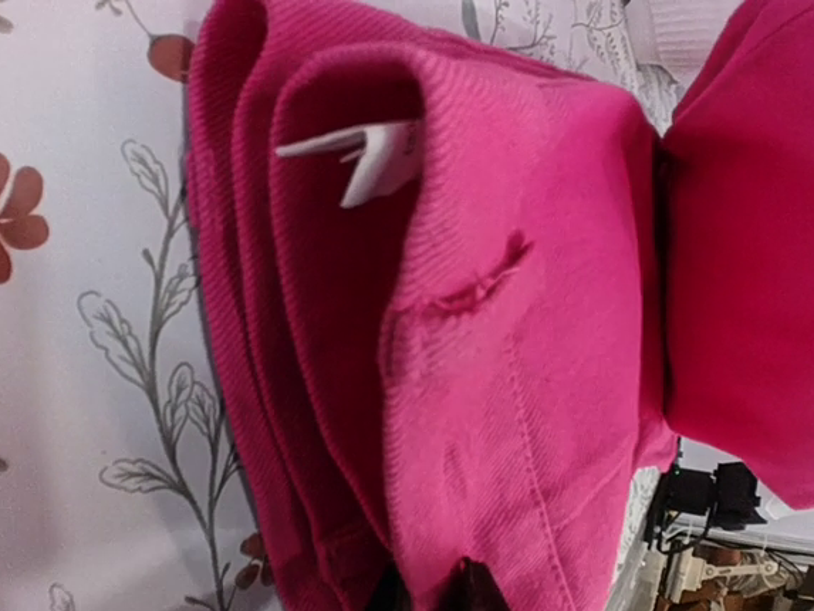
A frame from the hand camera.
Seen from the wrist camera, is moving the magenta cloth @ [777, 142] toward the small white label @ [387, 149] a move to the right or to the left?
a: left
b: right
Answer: a
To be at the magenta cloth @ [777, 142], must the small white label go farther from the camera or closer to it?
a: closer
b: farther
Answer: b
